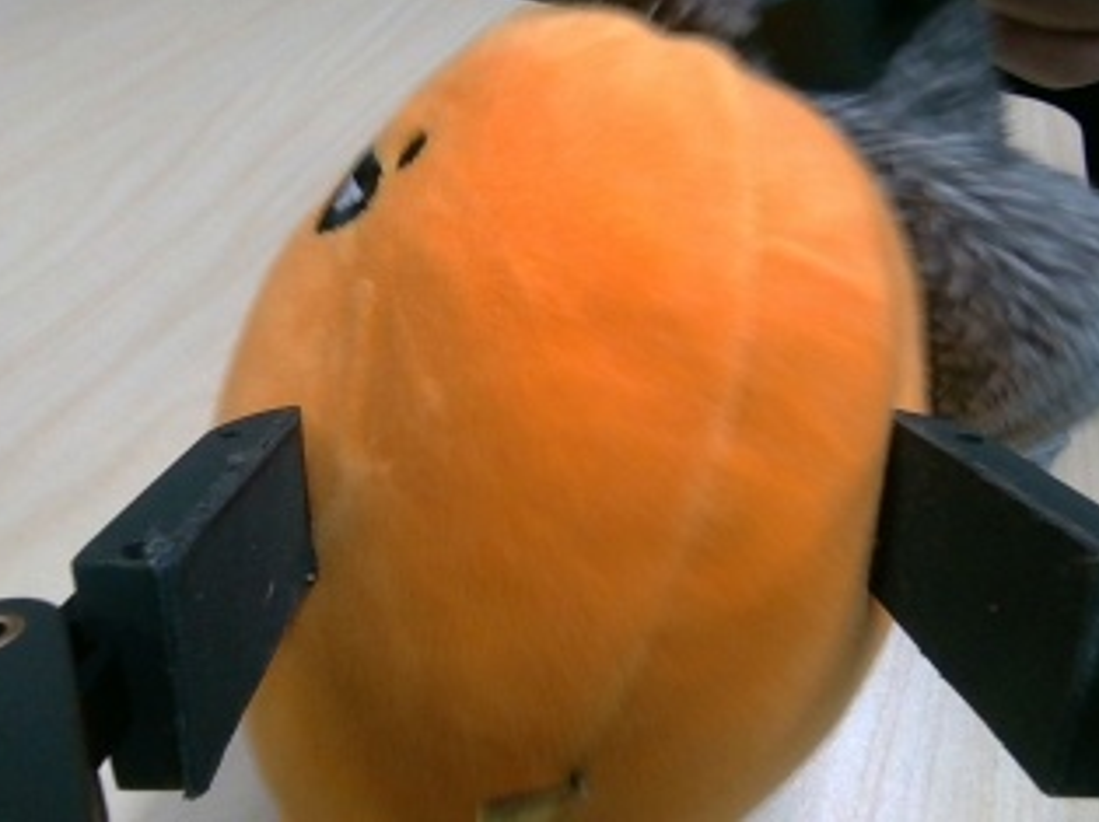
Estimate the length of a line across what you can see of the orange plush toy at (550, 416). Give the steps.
Physical size ≈ 7.0 cm
Endpoints: (306, 416), (890, 416)
Size in pixels = 890 − 306 = 584 px
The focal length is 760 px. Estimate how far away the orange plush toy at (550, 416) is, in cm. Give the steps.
Distance from the camera = focal length × physical size / size in pixels = 760 × 7.0 / 584 = 9.1 cm
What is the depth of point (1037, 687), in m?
0.068
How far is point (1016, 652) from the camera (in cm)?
7.0
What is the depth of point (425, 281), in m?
0.099
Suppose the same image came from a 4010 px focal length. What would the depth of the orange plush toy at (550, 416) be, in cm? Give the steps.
Distance from the camera = focal length × physical size / size in pixels = 4010 × 7.0 / 584 = 48.1 cm
